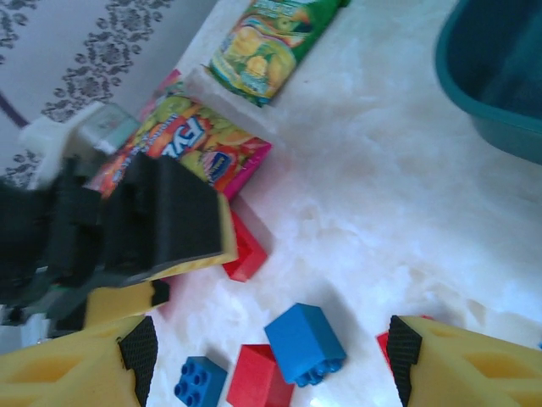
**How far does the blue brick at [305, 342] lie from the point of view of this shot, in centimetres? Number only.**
20.4

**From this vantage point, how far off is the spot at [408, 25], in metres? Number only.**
0.275

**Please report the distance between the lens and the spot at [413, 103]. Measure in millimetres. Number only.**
249

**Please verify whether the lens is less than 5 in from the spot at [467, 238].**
Nope.

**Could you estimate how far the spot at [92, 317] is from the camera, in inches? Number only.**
8.3

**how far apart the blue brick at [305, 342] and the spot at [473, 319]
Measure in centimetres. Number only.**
9.6

